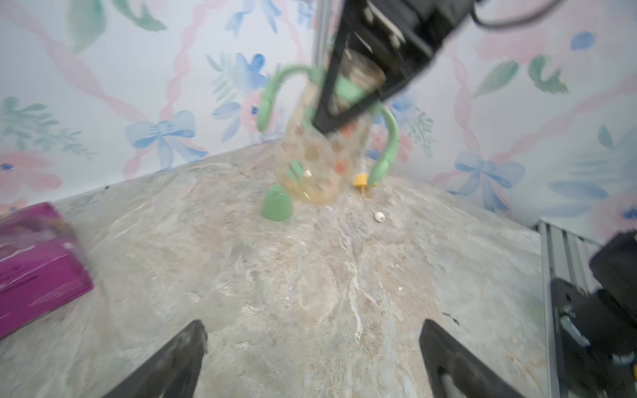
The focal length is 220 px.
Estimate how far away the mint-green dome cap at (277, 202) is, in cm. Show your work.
Actual span ≈ 5.6 cm
Edges: (263, 200), (292, 205)
Apparent span = sqrt((292 - 263)^2 + (205 - 200)^2) = 29 px
Distance = focal length * actual span / apparent span = 220 * 5.6 / 29 = 42.5 cm
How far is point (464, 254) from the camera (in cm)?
41.4
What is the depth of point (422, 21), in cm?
13.1
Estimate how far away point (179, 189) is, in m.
0.468
